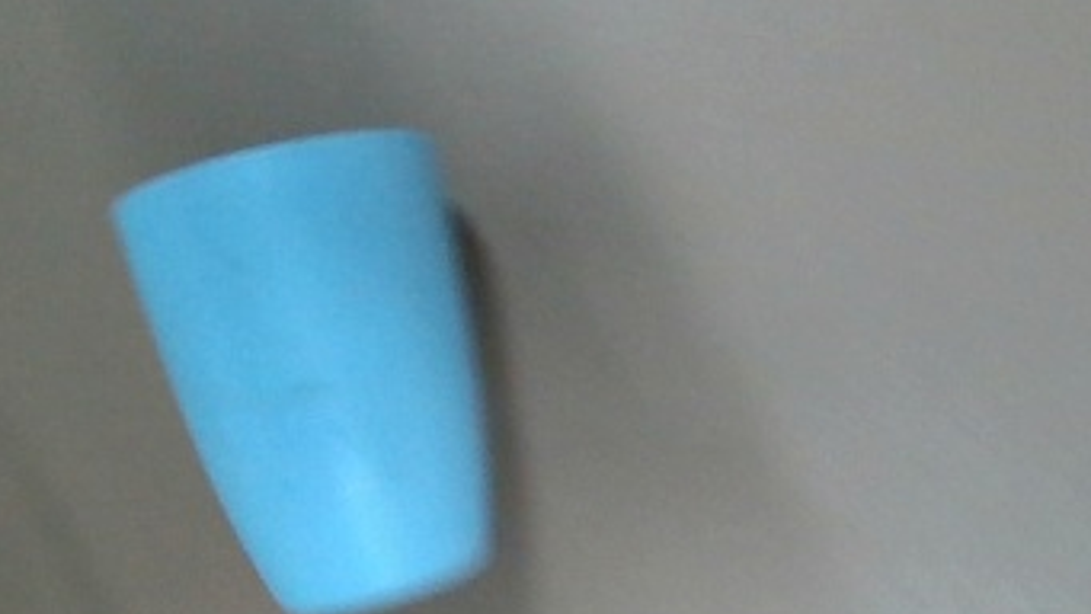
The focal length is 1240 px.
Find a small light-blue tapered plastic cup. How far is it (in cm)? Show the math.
Pixel: (295, 267)
Endpoints: (266, 149), (380, 605)
Size in the image = sqrt((380 - 266)^2 + (605 - 149)^2) = 470 px
Physical size: about 10.4 cm
Distance from the camera = focal length * physical size / size in the image = 1240 * 10.4 / 470 = 27.4 cm
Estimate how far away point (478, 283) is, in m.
0.326
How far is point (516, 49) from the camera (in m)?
0.328
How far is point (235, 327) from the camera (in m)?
0.266
